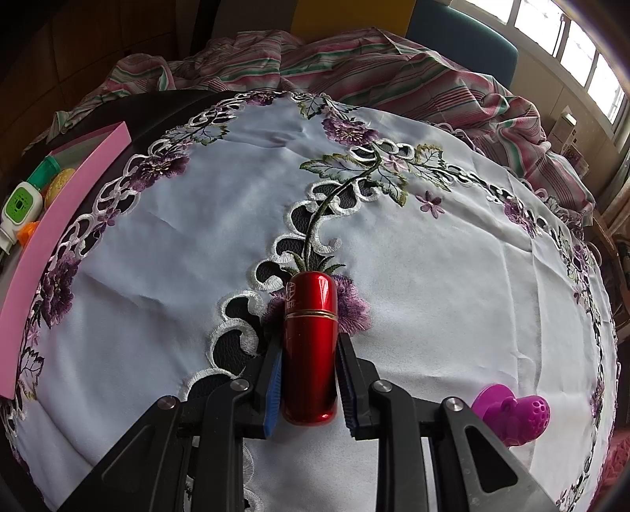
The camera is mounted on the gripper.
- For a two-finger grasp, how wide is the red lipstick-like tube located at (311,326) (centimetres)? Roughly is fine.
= 2
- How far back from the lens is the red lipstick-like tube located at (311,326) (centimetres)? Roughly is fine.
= 10
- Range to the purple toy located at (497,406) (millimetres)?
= 103
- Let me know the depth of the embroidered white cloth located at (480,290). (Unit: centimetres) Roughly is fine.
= 15
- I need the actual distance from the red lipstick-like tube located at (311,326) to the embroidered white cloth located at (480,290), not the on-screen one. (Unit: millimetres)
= 138
